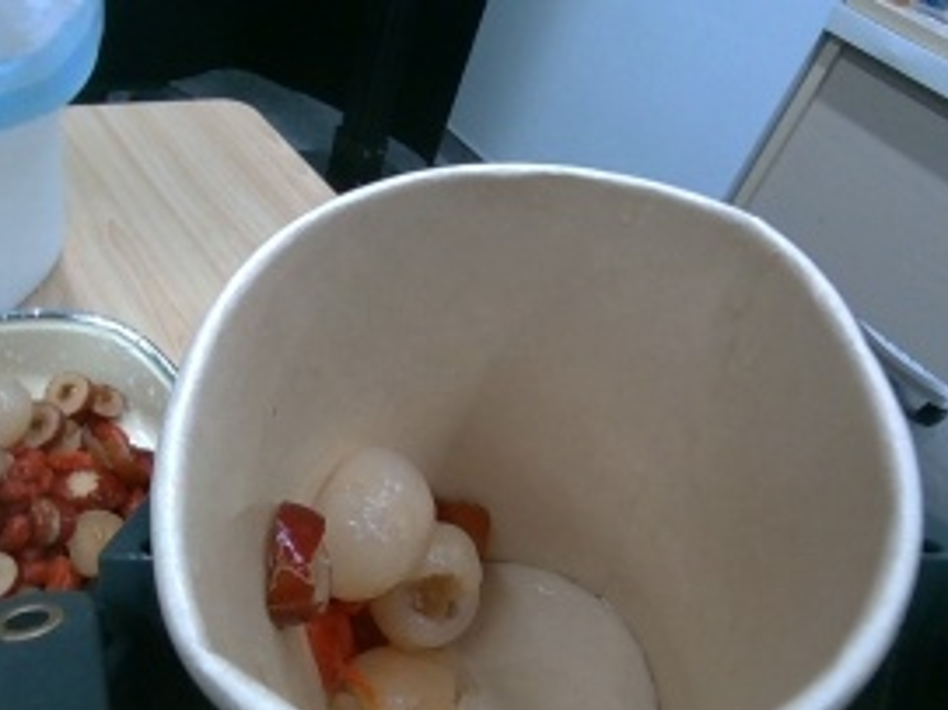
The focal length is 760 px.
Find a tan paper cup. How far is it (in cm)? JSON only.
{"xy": [540, 323], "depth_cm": 11.8}
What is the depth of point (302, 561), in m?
0.098
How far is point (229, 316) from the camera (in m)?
0.080
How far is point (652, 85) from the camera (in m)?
1.495
